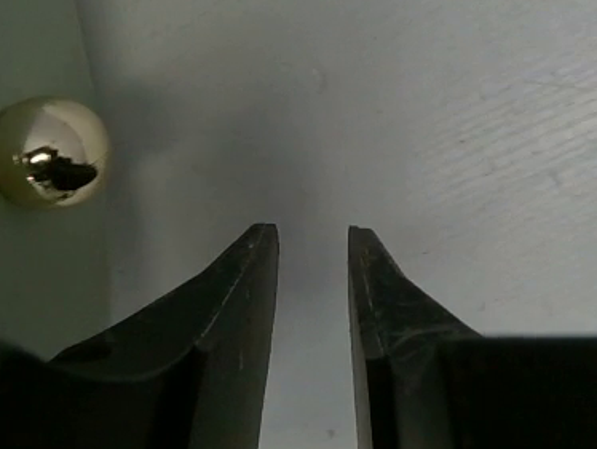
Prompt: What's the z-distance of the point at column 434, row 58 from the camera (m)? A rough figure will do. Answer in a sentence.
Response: The depth at the point at column 434, row 58 is 0.16 metres.

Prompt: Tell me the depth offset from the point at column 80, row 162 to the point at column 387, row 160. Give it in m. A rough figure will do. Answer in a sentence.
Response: The point at column 387, row 160 is more remote from the camera than the point at column 80, row 162 by 0.06 metres.

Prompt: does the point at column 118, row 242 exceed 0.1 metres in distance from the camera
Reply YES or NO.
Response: YES

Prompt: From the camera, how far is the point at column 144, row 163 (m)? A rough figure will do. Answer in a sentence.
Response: The distance from the camera to the point at column 144, row 163 is 0.19 metres.

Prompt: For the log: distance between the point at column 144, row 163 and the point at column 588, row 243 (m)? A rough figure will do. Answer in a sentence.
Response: Measured point to point, the point at column 144, row 163 and the point at column 588, row 243 are 0.13 metres apart.

